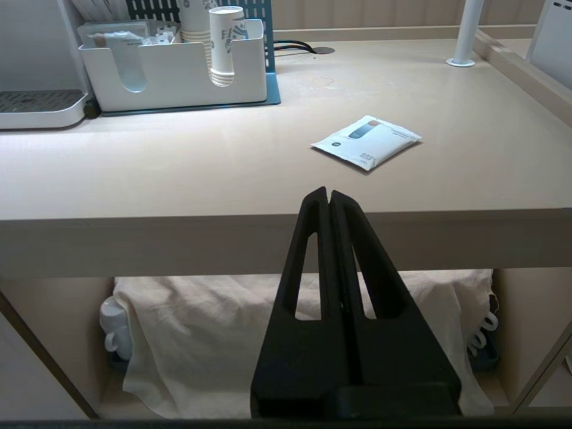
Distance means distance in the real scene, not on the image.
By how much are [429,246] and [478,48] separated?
60.2 centimetres

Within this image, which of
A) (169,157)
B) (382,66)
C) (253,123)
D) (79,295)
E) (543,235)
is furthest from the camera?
(382,66)

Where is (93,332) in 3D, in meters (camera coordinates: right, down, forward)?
(-0.367, 0.224, 0.740)

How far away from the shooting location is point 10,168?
52.3 cm

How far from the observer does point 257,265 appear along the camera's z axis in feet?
1.550

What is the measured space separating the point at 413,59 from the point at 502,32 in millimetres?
295

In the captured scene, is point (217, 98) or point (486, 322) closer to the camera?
point (217, 98)

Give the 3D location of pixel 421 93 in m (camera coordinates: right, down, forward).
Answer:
(0.235, -0.210, 0.674)

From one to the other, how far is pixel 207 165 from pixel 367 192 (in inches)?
8.16

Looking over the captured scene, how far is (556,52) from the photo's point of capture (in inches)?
25.65

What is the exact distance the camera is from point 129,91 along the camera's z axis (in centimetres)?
62.7

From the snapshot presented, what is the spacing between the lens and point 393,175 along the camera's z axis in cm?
47.1

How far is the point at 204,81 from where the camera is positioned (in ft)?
2.061

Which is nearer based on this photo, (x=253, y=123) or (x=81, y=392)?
(x=253, y=123)

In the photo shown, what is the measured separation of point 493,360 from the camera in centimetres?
75.9

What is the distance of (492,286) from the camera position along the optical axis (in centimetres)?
76.7

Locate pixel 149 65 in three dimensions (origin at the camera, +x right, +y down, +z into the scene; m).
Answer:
(-0.211, -0.230, 0.606)

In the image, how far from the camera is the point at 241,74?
0.627 metres

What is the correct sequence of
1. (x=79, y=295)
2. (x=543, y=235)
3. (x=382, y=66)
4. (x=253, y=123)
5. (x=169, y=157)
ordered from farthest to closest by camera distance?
1. (x=382, y=66)
2. (x=79, y=295)
3. (x=253, y=123)
4. (x=169, y=157)
5. (x=543, y=235)

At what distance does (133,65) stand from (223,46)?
14.2 centimetres

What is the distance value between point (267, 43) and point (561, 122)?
51.2cm

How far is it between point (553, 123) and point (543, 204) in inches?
9.07

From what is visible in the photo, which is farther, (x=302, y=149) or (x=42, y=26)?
(x=42, y=26)
